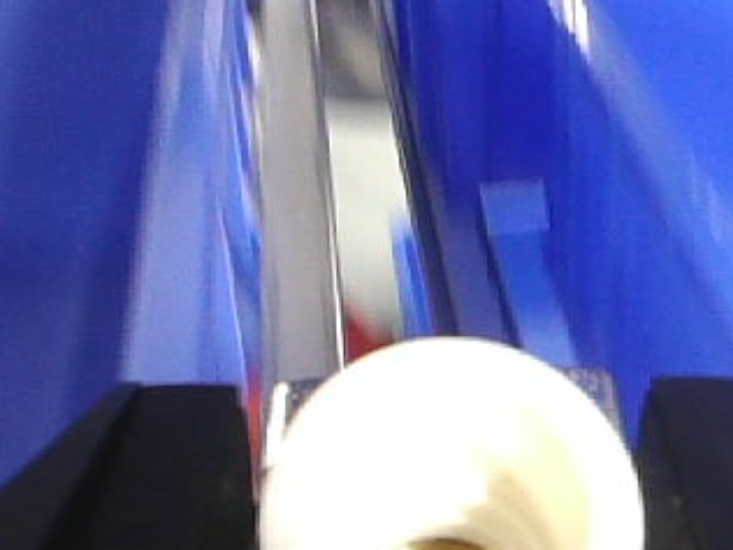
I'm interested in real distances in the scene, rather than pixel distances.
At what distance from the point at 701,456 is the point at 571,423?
1.5 cm

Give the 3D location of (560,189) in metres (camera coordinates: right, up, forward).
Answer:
(0.089, 0.039, 0.523)

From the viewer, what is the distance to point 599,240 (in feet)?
1.445

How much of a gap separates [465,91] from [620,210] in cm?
17.5

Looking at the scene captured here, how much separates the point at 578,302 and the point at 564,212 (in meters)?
0.044

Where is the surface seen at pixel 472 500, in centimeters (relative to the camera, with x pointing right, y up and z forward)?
(1.0, -2.2, 11.5)

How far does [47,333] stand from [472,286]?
198 millimetres

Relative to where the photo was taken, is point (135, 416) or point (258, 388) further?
point (258, 388)

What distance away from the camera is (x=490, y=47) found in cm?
54.0

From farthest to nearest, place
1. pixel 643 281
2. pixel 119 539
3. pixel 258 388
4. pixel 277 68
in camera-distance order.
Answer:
pixel 277 68, pixel 258 388, pixel 643 281, pixel 119 539

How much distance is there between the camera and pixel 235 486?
0.105 metres

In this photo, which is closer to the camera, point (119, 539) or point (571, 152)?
point (119, 539)

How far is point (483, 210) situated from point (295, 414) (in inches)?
18.68

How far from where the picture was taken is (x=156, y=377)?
0.274 m

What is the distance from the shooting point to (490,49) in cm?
54.1

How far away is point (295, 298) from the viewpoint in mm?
540

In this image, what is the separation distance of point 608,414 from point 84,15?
17.50 inches

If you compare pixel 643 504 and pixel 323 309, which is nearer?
pixel 643 504

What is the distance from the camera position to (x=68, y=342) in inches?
21.40

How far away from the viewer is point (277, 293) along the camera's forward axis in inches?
21.28

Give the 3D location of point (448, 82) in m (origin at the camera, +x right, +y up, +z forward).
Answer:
(0.040, 0.094, 0.555)

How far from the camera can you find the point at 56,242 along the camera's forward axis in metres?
0.578

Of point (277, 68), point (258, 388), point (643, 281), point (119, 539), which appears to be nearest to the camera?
point (119, 539)
